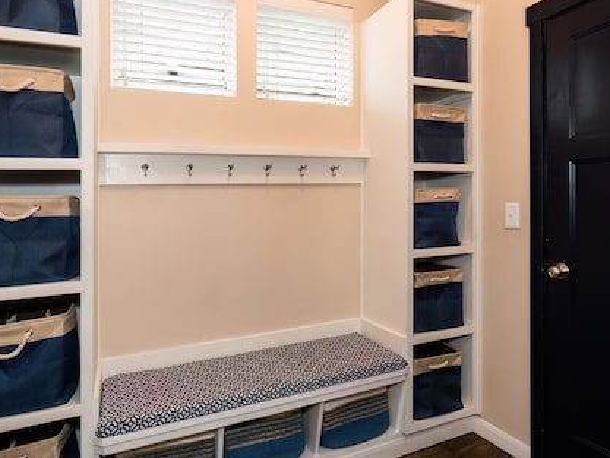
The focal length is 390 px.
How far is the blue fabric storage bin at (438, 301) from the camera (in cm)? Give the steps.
Edges: (434, 261), (434, 331)
Physical size ≈ 35.0 cm
Size in pixels = 331 - 261 = 70 px
Distance = focal length · physical size / size in pixels = 390 · 35.0 / 70 = 195.0 cm
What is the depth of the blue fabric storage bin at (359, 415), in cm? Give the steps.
Edges: (321, 431), (389, 412)
Physical size ≈ 32.8 cm
Size in pixels = √((389 - 321)² + (431 - 412)²) = 71 px
Distance = focal length · physical size / size in pixels = 390 · 32.8 / 71 = 180.2 cm
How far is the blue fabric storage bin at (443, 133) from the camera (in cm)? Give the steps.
Edges: (439, 103), (439, 163)
Physical size ≈ 29.8 cm
Size in pixels = 163 - 103 = 60 px
Distance = focal length · physical size / size in pixels = 390 · 29.8 / 60 = 193.7 cm
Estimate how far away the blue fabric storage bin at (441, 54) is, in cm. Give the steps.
Edges: (441, 19), (441, 79)
Physical size ≈ 29.9 cm
Size in pixels = 79 - 19 = 60 px
Distance = focal length · physical size / size in pixels = 390 · 29.9 / 60 = 194.3 cm
